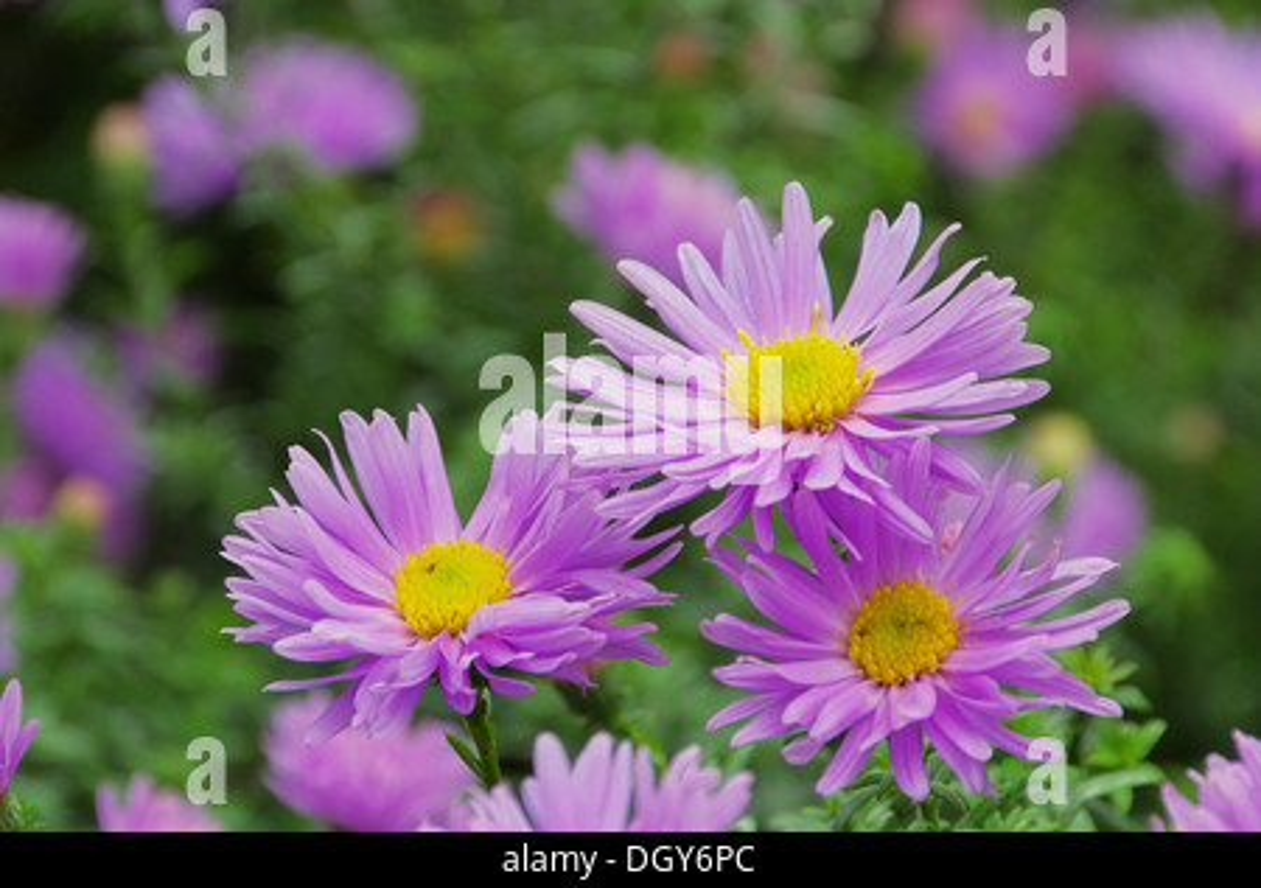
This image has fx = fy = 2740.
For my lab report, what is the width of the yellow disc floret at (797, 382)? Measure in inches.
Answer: 0.5 inches.
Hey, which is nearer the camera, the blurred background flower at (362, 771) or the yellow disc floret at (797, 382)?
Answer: The yellow disc floret.
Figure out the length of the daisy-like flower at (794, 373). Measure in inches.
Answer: 1.5 inches.
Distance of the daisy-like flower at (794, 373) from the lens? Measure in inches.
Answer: 9.3 inches.
